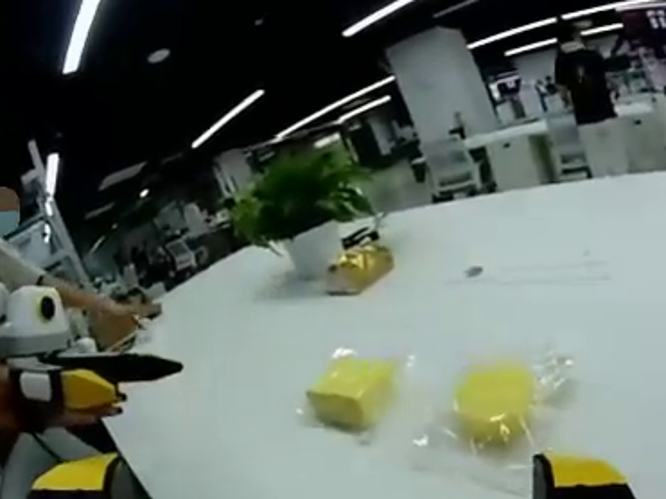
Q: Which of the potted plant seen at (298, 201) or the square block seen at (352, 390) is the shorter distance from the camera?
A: It looks like the square block is nearer.
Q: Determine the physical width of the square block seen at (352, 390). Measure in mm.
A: Maybe 87 millimetres.
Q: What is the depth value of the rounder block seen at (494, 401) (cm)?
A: 29.7 centimetres.
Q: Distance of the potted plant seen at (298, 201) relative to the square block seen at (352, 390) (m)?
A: About 0.596 metres.
